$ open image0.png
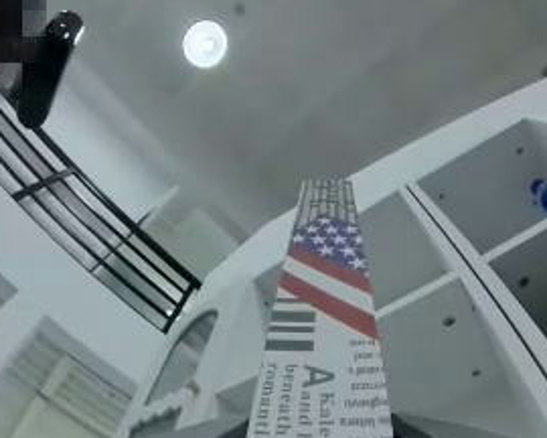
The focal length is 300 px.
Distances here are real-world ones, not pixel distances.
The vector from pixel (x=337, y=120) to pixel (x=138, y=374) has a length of 11.4 ft.
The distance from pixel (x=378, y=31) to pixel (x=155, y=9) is 9.3 ft.
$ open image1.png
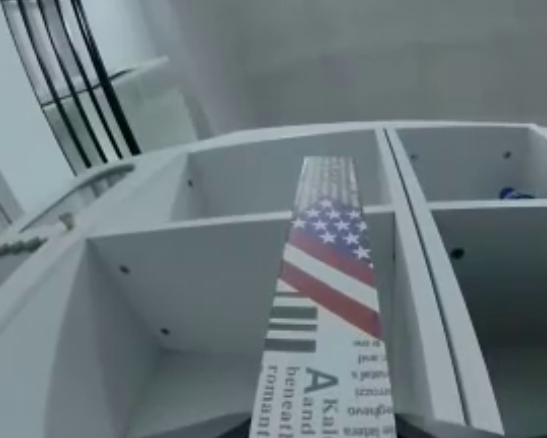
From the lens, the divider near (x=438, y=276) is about 0.6 ft away.
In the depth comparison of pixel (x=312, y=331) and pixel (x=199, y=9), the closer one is pixel (x=312, y=331).
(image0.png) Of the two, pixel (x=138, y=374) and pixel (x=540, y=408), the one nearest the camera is pixel (x=540, y=408).
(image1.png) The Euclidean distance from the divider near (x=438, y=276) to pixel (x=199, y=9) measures 15.1 ft.
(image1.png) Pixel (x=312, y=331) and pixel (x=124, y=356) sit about 1.4 ft from each other.
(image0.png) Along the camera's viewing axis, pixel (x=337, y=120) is 12.6 ft out.
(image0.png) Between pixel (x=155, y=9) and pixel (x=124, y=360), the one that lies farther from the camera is pixel (x=155, y=9).
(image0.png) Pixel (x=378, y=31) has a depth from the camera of 10.9 ft.
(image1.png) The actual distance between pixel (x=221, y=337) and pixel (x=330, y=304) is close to 1.3 ft.
